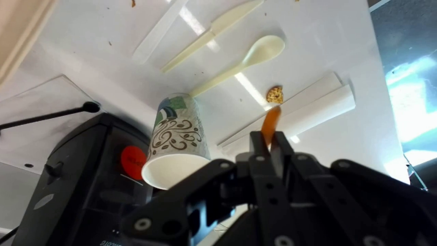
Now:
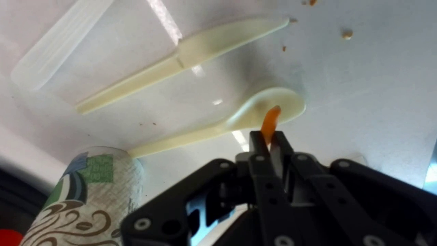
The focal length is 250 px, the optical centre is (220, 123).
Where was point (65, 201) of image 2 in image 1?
[167, 118]
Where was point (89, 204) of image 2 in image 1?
[179, 117]
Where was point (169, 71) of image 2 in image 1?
[207, 39]
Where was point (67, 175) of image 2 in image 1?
[161, 109]
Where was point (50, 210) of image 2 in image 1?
[161, 123]
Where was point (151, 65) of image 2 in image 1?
[198, 38]
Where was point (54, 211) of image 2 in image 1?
[163, 123]
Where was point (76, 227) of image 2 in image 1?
[177, 126]
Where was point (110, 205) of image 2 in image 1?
[189, 118]
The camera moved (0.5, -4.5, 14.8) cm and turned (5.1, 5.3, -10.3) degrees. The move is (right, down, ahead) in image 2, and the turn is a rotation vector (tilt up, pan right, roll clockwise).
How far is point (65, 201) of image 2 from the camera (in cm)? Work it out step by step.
Same point in image 1: (167, 118)
Lens distortion: small
Corrected for the turn = (167, 118) rotated by (-5.1, -5.3, 10.3) degrees = (142, 129)
Disparity in x = 142 − 65 = 77 px
Pixels from centre = 142 − 220 = -78 px
Depth = (focal length × move right − pixels from centre × move ahead) ÷ disparity = (250 × 0.5 − (-78) × 14.8) ÷ 77 = (125 − (-1154.4)) ÷ 77 = 1279.4 ÷ 77 = 16.6 cm
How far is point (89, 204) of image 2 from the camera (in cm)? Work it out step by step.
Same point in image 1: (179, 117)
Lens distortion: small
Corrected for the turn = (179, 117) rotated by (-5.1, -5.3, 10.3) degrees = (155, 130)
Disparity in y = 130 − 204 = -74 px
Pixels from centre = 130 − 123 = 7 px
Depth = (focal length × move down − pixels from centre × move ahead) ÷ disparity = (250 × (-4.5) − 7 × 14.8) ÷ (-74) = (-1125 − 103.6) ÷ (-74) = -1228.6 ÷ (-74) = 16.6 cm
